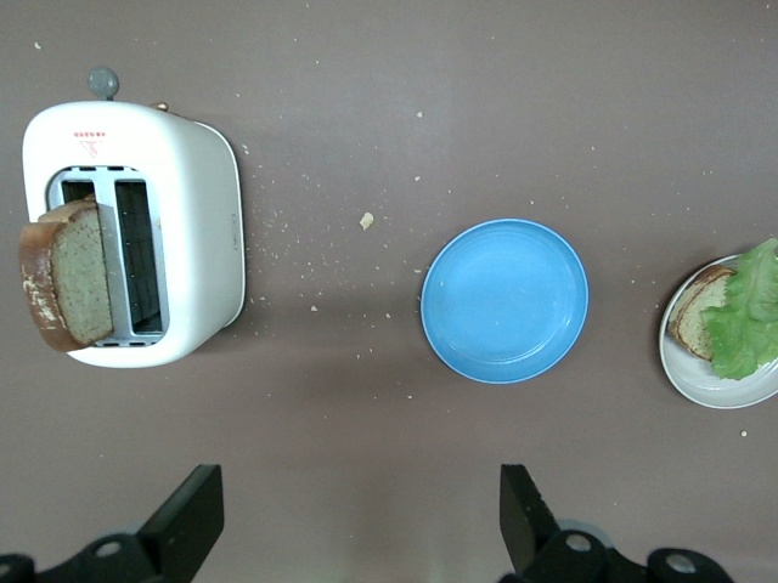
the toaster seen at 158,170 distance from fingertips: 12.7in.
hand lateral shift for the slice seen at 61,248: Left: 8.8in.
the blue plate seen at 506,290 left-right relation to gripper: Right.
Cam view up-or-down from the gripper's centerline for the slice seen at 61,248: Up.
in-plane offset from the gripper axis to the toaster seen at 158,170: Left: 7.0in, then up: 5.7in.
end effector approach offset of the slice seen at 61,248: 6.8in.
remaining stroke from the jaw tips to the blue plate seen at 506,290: 16.2in.
